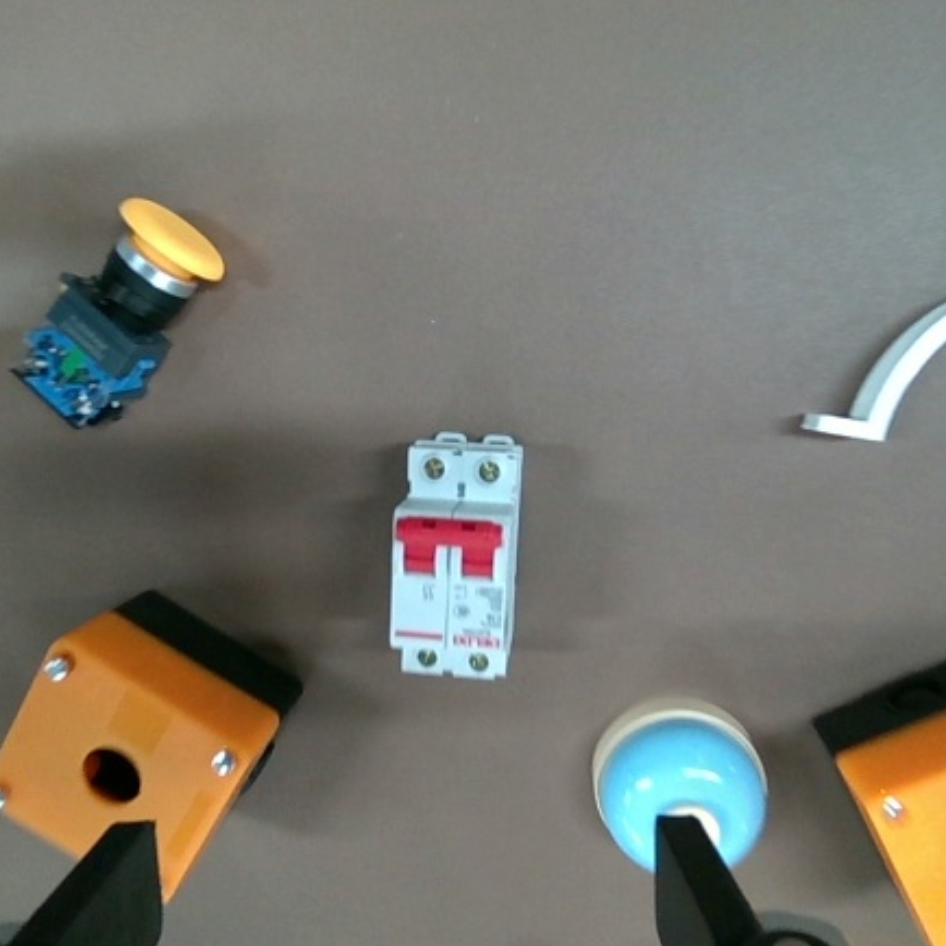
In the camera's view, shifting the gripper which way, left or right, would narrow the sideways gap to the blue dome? right
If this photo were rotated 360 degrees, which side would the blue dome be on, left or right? right
